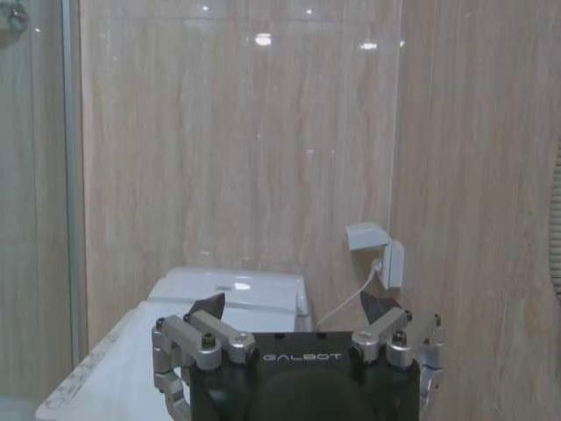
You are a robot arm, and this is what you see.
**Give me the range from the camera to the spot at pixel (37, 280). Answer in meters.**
0.944 metres.

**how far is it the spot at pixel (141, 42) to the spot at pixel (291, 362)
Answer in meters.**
1.080 metres.

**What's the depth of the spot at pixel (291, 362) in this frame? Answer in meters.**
0.140 metres.

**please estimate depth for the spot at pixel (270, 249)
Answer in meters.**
0.964 metres.

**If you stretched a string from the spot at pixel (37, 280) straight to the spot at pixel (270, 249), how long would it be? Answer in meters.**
0.777 metres.

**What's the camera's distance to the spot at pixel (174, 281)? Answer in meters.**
0.756 metres.

